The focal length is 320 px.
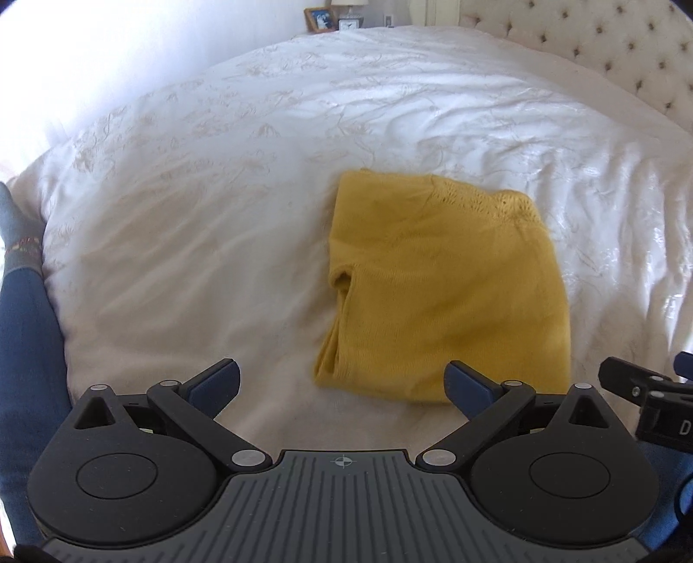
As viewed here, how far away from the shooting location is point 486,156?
39.9 centimetres

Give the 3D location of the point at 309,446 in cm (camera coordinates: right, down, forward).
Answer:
(-2.1, 10.2, 19.1)

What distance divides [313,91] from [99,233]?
0.434m

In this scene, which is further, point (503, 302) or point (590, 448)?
point (503, 302)

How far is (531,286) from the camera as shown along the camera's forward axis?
232 millimetres

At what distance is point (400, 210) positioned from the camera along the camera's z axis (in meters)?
0.285

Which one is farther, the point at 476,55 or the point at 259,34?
the point at 259,34

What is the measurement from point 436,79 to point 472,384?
674 millimetres

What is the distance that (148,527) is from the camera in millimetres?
36

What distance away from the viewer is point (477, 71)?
0.599m

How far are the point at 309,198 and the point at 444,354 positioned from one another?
20.7cm

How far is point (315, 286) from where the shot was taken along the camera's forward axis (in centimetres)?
26.0

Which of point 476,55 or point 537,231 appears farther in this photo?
point 476,55

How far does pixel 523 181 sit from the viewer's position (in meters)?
0.360

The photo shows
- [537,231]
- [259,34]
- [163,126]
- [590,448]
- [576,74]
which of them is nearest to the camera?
[590,448]

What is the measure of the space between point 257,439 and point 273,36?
1.820m

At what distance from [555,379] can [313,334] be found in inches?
7.30

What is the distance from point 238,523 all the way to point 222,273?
251 millimetres

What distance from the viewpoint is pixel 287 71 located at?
1.934ft

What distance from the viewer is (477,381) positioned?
105mm

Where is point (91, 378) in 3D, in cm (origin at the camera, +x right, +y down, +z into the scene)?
(-21.9, 7.8, 21.0)

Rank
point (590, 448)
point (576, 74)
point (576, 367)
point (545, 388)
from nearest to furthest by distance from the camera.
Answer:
point (590, 448) < point (545, 388) < point (576, 367) < point (576, 74)

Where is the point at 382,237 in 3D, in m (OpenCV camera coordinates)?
(0.035, -0.046, 0.276)
